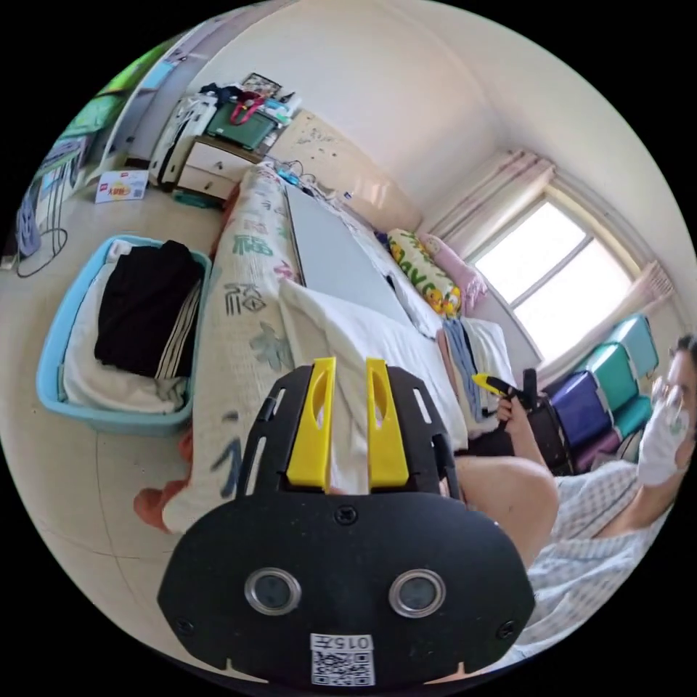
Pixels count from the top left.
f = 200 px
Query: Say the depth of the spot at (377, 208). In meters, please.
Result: I'd estimate 2.010 m.
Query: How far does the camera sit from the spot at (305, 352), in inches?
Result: About 10.9 in.
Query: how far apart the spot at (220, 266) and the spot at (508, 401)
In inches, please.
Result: My estimate is 26.2 in.
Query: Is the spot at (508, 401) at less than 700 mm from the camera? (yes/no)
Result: yes
